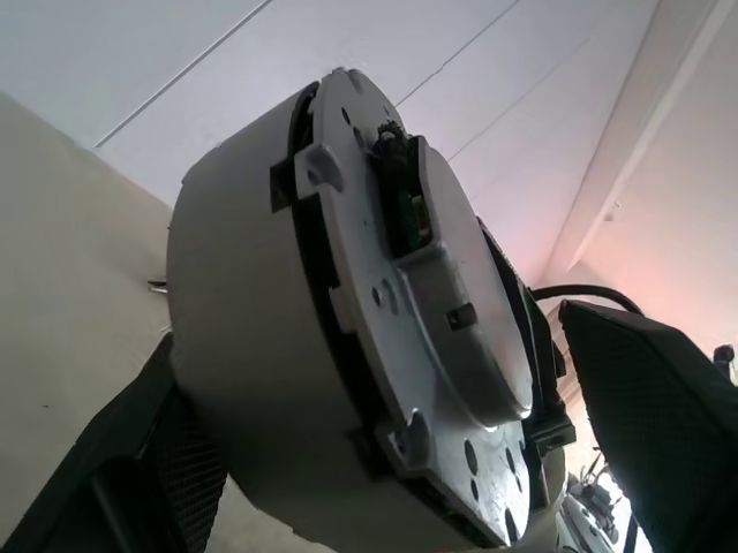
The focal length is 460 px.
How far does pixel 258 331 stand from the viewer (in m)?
0.061

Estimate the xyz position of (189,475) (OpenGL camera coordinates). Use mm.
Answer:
(-26, -29, -65)

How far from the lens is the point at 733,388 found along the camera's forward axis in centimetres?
6.2

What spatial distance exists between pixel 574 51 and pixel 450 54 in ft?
1.087

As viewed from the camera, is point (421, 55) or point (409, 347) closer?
point (409, 347)

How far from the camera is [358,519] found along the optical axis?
69 mm

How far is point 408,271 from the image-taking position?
72 millimetres

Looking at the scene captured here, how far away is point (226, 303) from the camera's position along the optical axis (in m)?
0.064

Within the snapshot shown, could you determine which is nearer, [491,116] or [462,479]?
[462,479]

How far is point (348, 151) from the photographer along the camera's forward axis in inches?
2.81

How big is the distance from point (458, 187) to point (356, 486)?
2.71 inches

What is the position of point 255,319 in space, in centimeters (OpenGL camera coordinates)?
(-1.5, -0.6, -6.1)

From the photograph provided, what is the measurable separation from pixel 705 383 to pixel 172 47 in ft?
2.328

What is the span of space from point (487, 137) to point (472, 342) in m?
0.988

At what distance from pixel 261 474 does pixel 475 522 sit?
1.31 inches

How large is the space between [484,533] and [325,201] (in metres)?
0.056

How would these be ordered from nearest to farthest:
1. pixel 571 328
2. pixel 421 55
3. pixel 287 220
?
pixel 287 220 < pixel 571 328 < pixel 421 55

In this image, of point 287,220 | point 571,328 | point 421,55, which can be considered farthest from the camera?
point 421,55

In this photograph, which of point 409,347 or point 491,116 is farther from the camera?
point 491,116

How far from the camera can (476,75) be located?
0.860 m

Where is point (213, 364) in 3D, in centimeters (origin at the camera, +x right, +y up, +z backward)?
(-2.2, -1.3, -6.4)

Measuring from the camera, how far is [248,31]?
0.668m

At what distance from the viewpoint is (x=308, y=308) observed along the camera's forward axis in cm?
5.8
